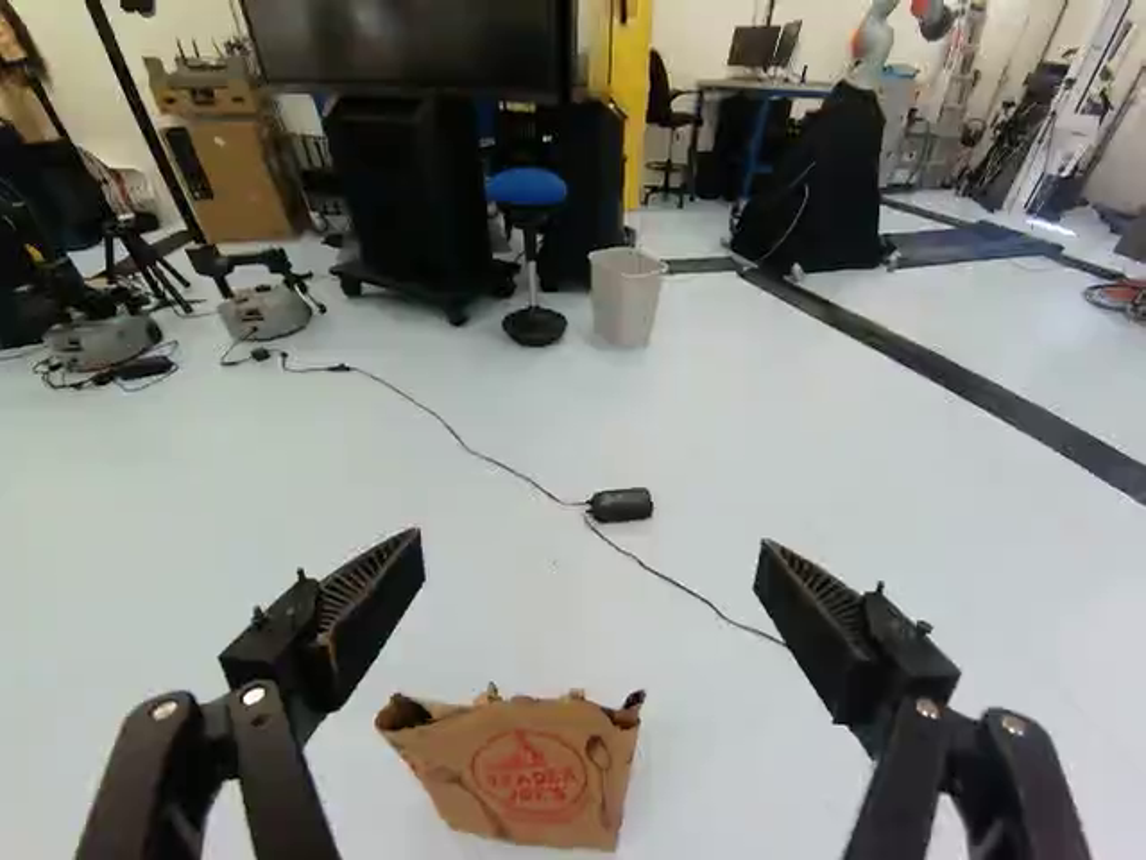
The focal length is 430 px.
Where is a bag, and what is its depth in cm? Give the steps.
Location: (529, 774)
Edge pixels: (407, 765), (631, 772)
Apparent size = √((631 − 407)² + (772 − 765)²) = 224 px
True size ≈ 33.2 cm
Distance from the camera = focal length × true size ÷ apparent size = 430 × 33.2 ÷ 224 = 63.7 cm
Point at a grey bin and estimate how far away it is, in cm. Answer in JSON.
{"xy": [627, 296], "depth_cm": 190.2}
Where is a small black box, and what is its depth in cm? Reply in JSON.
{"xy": [620, 507], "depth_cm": 126.6}
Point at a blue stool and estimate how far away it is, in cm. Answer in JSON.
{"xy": [529, 190], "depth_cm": 151.7}
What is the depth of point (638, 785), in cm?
79.4
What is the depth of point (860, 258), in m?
3.029
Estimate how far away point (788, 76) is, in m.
4.411
